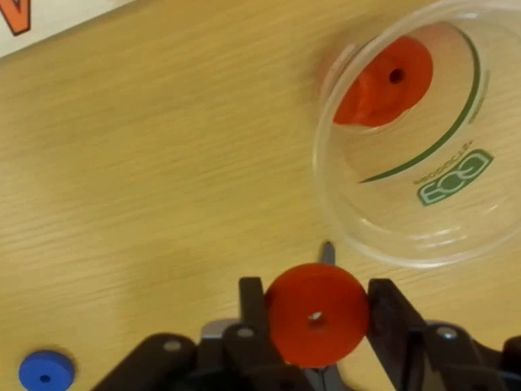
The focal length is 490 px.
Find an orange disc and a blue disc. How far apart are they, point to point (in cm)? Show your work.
Orange disc: pixel (313, 286), depth ~ 16.1 cm
Blue disc: pixel (45, 373), depth ~ 34.9 cm
Difference across the image ~ 17.7 cm
Depth difference = 34.9 - 16.1 = 18.8 cm
Total distance = sqrt(difference across the image**2 + depth difference**2) = sqrt(17.7**2 + 18.8**2) = 25.8 cm
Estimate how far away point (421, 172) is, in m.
0.292
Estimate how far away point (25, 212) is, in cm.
29.3
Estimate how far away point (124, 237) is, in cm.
30.5
